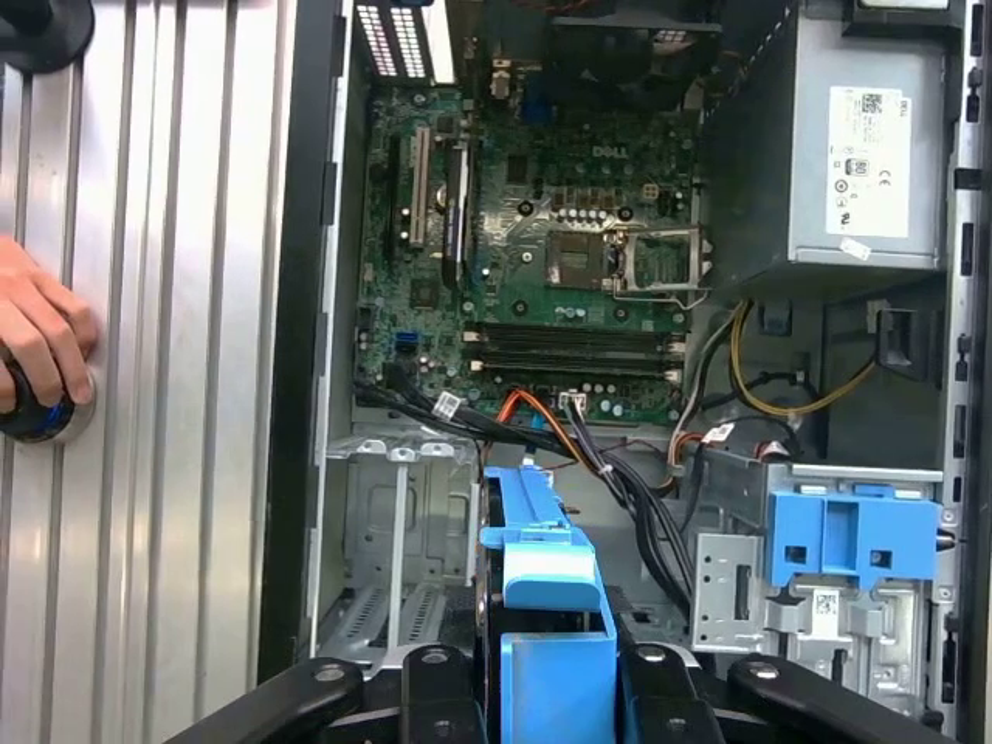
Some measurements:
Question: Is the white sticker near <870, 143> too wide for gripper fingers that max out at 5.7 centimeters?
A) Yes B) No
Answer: B)

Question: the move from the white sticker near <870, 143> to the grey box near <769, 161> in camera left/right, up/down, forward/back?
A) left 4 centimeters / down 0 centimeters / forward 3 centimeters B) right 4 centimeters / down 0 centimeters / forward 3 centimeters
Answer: A)

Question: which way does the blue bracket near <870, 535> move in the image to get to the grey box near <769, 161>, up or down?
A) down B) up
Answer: B)

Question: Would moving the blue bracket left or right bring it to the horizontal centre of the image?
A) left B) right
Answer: A)

